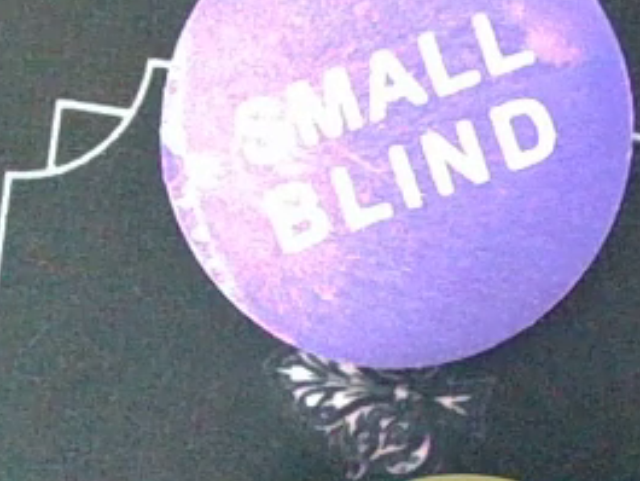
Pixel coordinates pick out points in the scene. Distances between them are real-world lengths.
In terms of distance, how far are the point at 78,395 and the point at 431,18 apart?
55 millimetres

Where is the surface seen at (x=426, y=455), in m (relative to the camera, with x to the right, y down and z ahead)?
(0.011, 0.022, 0.097)

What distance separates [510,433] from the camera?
95 millimetres

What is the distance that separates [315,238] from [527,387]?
26 millimetres

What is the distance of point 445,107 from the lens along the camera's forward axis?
0.09 m

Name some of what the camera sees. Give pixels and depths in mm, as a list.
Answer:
- Small Blind disc [394, 126]: 93 mm

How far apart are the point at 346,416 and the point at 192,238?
0.02 metres

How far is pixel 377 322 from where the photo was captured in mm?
94

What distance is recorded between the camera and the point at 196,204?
9.8 cm

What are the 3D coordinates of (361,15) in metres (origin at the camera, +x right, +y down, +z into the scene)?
(0.004, -0.022, 0.094)

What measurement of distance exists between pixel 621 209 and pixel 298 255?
3.3 cm

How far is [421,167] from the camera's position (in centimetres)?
9.3

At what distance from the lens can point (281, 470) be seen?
0.329ft

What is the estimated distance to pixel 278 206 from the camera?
96mm

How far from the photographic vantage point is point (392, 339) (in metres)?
0.09
